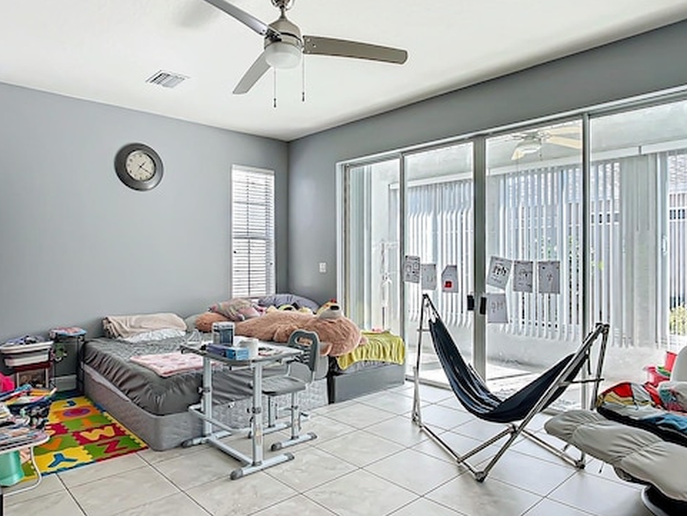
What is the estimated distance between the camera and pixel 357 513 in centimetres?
250

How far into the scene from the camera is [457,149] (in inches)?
186

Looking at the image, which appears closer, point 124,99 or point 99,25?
point 99,25

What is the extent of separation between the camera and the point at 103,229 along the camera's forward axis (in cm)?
492

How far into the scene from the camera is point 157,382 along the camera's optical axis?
11.0 ft

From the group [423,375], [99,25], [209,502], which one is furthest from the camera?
[423,375]

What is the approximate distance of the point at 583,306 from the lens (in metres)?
3.83

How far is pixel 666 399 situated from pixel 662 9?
2401 millimetres

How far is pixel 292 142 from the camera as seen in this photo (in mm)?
6528

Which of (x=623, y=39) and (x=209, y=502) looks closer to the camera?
(x=209, y=502)

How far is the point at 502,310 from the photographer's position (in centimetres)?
436

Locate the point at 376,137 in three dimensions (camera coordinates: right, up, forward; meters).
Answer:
(0.37, 1.35, 5.40)

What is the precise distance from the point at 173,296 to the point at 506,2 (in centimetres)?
433

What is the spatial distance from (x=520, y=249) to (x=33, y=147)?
179 inches

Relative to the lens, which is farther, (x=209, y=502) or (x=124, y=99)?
(x=124, y=99)

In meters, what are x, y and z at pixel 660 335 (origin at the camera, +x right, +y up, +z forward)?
(2.27, -0.55, 3.53)

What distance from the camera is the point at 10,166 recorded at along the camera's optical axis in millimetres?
4330

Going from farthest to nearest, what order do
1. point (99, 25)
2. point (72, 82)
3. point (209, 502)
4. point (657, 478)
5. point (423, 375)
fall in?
point (423, 375), point (72, 82), point (99, 25), point (209, 502), point (657, 478)

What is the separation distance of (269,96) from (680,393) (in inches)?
157

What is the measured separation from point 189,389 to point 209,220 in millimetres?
2747

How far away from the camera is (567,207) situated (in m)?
3.92

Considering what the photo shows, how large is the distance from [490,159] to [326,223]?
2.25m

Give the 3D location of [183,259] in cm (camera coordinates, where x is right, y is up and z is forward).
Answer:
(-184, -1, 552)
